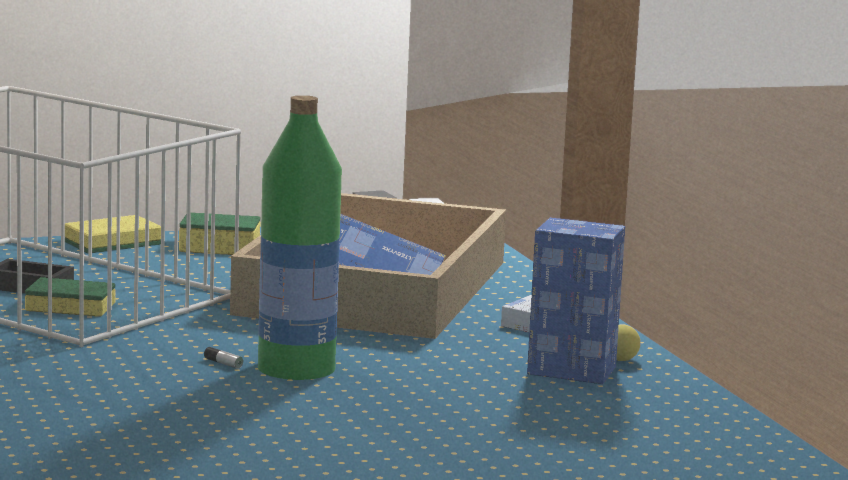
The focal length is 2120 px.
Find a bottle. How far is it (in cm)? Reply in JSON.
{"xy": [299, 250], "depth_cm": 232.2}
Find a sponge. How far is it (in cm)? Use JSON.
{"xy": [222, 232], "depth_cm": 286.2}
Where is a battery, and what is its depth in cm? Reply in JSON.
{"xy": [223, 357], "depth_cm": 239.3}
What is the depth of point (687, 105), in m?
7.75
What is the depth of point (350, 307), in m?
2.55
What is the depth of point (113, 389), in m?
2.30
